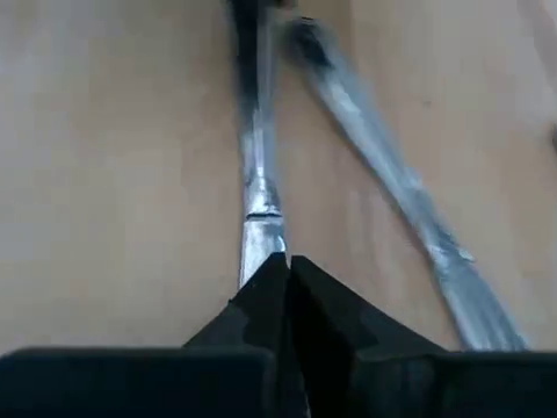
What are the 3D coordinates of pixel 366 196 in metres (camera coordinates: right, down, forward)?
(0.028, -0.004, 0.126)

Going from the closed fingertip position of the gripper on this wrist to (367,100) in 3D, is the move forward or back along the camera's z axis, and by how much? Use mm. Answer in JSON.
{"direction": "forward", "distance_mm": 31}

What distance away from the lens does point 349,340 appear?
0.204ft

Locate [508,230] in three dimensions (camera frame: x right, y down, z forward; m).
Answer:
(0.079, 0.007, 0.134)

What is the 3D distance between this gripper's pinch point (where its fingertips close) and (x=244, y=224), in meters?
0.019

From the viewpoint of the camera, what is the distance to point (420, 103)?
14.4 centimetres

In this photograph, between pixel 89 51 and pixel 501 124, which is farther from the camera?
pixel 501 124

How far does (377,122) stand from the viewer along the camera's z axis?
0.451ft

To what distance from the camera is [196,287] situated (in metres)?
0.101

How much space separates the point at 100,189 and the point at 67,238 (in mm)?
16

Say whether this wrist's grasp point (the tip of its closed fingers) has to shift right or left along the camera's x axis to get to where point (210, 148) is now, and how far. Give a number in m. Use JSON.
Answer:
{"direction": "left", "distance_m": 0.024}

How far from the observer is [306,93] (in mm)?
137

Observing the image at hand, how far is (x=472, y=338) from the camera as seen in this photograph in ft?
0.378

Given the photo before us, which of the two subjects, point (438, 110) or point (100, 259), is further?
point (438, 110)

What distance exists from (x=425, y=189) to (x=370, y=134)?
2.7 cm

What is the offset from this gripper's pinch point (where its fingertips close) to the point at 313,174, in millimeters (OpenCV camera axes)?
(8, -29, 14)

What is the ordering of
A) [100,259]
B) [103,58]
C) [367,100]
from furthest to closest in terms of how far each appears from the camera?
[367,100] → [103,58] → [100,259]

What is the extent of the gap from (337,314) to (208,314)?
4.2 cm

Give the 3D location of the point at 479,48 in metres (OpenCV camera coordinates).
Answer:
(0.085, -0.068, 0.165)

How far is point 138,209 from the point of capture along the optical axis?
0.104 metres

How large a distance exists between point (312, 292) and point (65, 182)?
7.6cm

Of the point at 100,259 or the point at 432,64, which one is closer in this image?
the point at 100,259

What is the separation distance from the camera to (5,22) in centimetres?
11.8

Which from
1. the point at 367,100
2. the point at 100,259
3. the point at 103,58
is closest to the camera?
the point at 100,259

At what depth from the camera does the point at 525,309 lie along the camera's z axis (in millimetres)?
122

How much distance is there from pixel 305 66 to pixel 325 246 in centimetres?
6.9

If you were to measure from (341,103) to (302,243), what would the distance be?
0.183 ft
